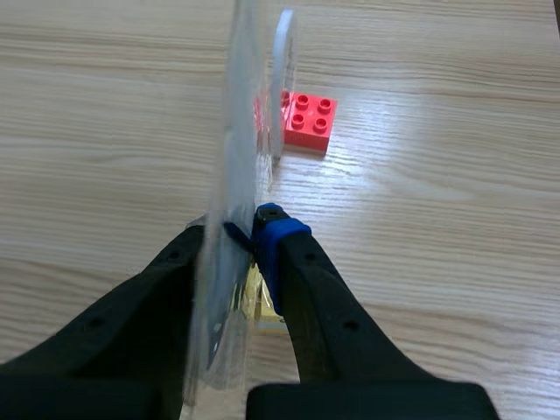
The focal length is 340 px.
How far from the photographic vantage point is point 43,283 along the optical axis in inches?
9.03

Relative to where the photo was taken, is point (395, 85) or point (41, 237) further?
point (395, 85)

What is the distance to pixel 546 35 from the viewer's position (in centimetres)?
29.5

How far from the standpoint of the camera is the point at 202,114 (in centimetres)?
27.1

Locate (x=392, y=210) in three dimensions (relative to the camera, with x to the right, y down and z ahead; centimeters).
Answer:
(7.6, 0.2, 24.4)

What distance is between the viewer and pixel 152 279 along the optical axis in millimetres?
82

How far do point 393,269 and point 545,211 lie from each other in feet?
0.400

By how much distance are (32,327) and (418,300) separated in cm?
25.3

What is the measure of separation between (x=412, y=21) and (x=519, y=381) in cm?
28.9

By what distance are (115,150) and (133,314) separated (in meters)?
0.225

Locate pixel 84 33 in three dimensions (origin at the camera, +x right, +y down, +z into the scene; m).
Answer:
(-0.177, -0.154, 0.297)

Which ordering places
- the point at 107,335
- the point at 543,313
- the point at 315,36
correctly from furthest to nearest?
the point at 315,36 > the point at 543,313 > the point at 107,335

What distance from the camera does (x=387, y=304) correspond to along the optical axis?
22.4 cm

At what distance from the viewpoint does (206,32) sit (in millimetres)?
297

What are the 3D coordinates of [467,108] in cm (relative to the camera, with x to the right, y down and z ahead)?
(14.6, -8.0, 27.1)

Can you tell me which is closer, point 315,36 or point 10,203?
point 10,203

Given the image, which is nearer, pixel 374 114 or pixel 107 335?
pixel 107 335

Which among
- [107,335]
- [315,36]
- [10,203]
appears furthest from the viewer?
[315,36]

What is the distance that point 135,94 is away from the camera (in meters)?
0.277

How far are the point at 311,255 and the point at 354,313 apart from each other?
1.06 inches

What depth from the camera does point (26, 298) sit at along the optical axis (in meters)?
0.226

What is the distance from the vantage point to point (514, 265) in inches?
9.10

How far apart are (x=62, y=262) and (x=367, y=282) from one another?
0.685ft
